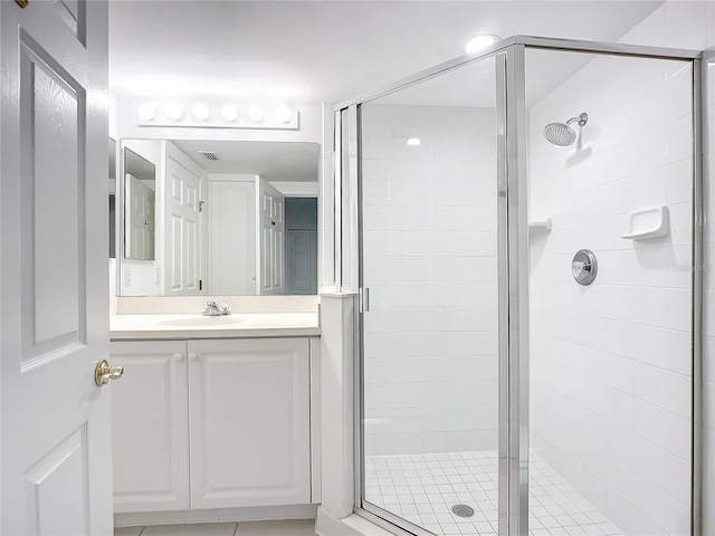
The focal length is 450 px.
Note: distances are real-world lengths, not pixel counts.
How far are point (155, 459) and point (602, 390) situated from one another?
1858 millimetres

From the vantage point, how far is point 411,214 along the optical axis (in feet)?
5.96

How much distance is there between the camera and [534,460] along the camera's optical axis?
61.4 inches

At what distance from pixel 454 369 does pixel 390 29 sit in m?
1.36

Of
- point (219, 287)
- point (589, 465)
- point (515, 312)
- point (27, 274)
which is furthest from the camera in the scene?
point (219, 287)

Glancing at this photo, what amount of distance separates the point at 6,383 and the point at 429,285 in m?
1.41

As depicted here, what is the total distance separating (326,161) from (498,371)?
5.10 ft

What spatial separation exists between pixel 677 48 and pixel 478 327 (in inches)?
45.9

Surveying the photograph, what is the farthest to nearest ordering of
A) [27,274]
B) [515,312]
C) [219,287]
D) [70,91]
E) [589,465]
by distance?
1. [219,287]
2. [589,465]
3. [515,312]
4. [70,91]
5. [27,274]

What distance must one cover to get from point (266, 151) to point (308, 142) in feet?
0.81

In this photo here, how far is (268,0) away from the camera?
1.58m

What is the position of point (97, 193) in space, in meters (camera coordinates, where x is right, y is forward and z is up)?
(-0.59, 1.01, 0.17)

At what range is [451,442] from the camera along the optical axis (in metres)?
1.81

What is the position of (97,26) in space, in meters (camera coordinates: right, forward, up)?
(-0.59, 1.02, 0.55)

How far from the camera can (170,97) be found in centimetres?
242

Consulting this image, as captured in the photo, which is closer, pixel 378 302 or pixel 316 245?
pixel 378 302

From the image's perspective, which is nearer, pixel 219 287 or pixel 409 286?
pixel 409 286

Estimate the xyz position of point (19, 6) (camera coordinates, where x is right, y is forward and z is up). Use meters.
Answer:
(-0.53, 0.71, 0.41)

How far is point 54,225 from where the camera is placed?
2.70ft

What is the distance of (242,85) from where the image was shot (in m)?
2.28

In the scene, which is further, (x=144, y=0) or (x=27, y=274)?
(x=144, y=0)

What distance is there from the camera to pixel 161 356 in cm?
193

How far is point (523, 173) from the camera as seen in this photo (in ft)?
4.81
